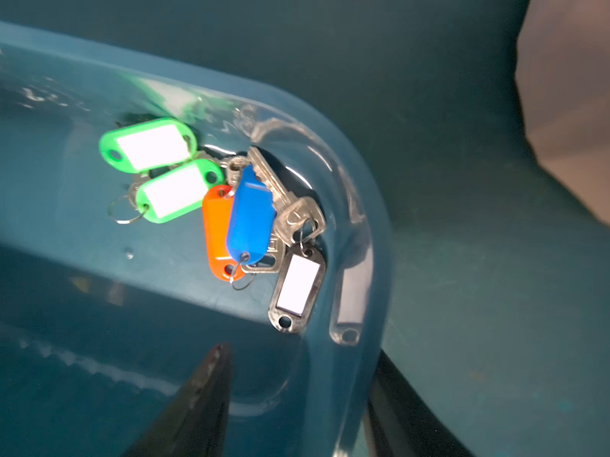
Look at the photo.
Would shifting the blue tag seen at (253, 211) to the right, in the camera's view, reduce its clearance from the green tag seen at (143, 146)?
no

Drawing a vertical line through the blue tag seen at (253, 211), how many of the green tag seen at (143, 146) and the blue tag seen at (253, 211) lie strictly to its left in the picture: one or none?
one

